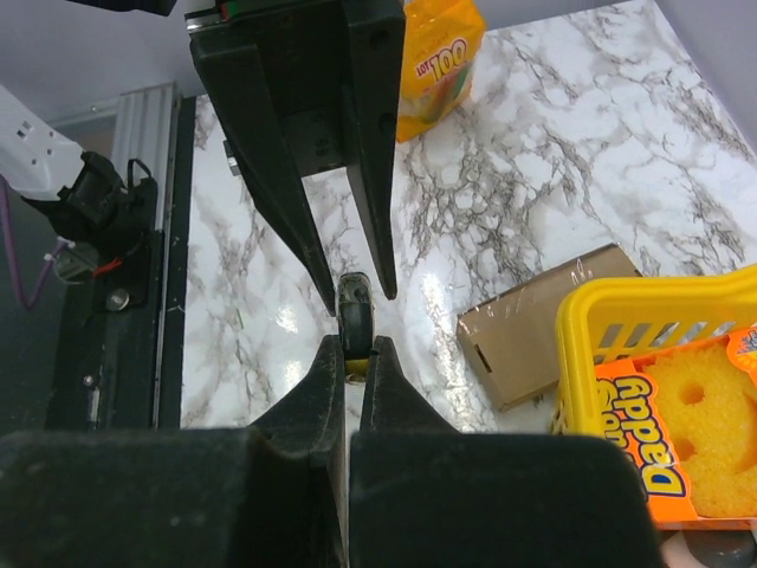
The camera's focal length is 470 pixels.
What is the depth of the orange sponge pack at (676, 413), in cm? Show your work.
Physical size ≈ 10.6 cm
Edges: (676, 348), (676, 528)
Size in pixels = 528 − 348 = 180 px
Depth = focal length × physical size / size in pixels = 470 × 10.6 / 180 = 27.7 cm
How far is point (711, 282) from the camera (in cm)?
24.6
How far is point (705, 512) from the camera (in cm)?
24.9
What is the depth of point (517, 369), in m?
0.428
